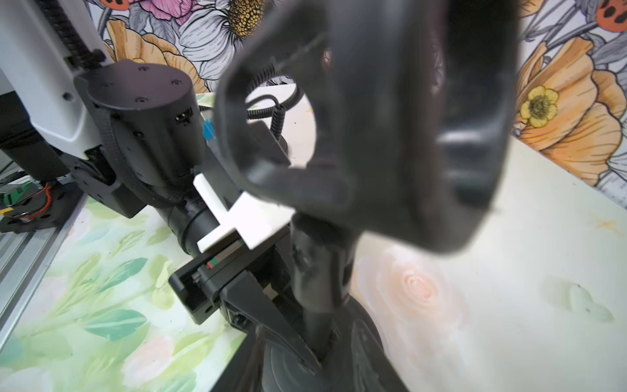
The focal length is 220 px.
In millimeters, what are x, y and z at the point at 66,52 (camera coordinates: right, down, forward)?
(-149, -88, 136)

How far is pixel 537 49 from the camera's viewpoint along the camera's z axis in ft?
1.243

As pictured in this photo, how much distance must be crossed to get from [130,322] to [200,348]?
0.075 m

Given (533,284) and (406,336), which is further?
(533,284)

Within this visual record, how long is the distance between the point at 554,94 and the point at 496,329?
1.333 ft

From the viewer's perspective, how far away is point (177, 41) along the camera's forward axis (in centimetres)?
48.8

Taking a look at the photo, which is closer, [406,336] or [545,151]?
[406,336]

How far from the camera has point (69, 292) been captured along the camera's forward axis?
0.726ft

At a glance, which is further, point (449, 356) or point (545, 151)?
point (545, 151)

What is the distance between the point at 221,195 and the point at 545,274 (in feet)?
1.092

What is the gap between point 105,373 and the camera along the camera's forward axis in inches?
7.04

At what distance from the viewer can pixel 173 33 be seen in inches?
18.80

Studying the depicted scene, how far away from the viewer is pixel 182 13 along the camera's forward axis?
1.509 ft

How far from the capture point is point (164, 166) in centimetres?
14.7

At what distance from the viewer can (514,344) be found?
7.61 inches

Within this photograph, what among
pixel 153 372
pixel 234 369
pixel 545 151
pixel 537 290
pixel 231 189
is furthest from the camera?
pixel 545 151

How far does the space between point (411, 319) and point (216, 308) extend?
6.82 inches

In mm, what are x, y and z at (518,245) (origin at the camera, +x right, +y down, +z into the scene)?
(249, 45, 259)

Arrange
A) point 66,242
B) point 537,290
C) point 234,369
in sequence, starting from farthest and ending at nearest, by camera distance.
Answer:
point 66,242 > point 537,290 > point 234,369

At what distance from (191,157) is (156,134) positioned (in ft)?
0.087

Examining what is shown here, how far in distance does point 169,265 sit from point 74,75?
171 mm

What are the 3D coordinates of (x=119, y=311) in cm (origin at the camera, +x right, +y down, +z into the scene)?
(-18.1, 9.5, 20.9)

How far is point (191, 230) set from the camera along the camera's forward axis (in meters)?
0.168
